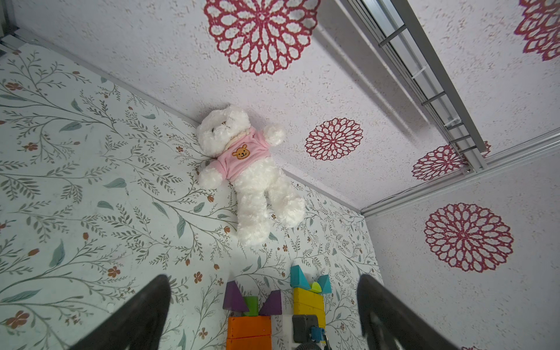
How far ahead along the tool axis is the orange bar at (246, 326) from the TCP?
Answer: roughly 13.4 cm
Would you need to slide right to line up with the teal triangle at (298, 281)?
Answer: yes
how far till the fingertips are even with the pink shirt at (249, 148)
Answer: roughly 35.8 cm
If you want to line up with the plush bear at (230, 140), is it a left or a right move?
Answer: left
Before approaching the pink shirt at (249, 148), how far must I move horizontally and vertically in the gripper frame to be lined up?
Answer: left 3.9 cm and down 6.6 cm
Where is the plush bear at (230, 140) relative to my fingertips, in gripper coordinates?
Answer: left 8.1 cm, down 4.8 cm and forward 36.0 cm
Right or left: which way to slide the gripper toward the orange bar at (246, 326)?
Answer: left
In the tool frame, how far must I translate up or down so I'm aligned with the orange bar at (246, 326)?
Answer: down 29.8 cm
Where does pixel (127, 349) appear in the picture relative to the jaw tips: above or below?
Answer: below
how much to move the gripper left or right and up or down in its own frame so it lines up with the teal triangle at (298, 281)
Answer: right 7.3 cm and down 32.1 cm
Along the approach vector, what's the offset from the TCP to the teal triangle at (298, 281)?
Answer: roughly 23.3 cm
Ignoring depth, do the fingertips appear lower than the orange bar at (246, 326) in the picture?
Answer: no
